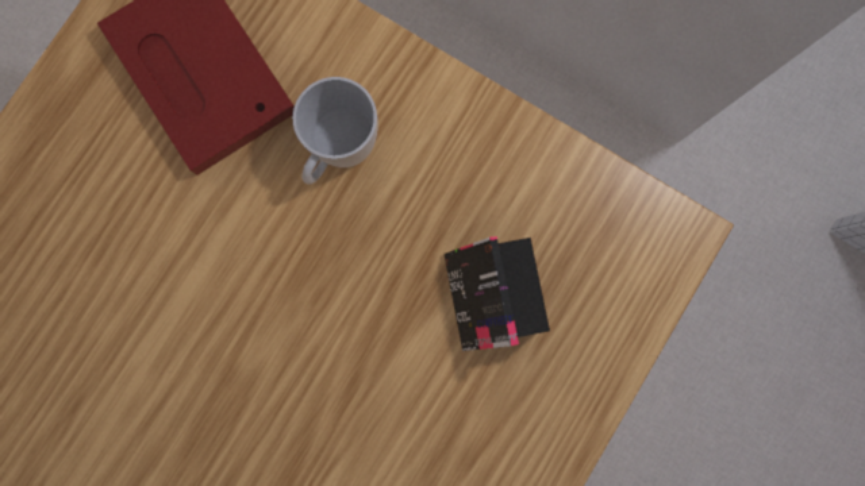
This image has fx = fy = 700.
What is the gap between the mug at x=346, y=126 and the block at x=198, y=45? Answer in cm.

2

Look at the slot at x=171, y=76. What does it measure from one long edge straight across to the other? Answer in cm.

4

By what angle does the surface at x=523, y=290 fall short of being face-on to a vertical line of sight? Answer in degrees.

0

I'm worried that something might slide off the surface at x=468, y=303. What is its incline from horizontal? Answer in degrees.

60

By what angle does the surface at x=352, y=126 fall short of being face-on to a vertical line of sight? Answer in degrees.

0

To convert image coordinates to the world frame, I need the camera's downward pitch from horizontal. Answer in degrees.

83

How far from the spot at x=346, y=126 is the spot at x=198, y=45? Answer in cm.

20

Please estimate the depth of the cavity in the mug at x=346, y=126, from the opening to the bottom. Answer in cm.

8

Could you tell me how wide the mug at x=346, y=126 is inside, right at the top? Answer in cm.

8

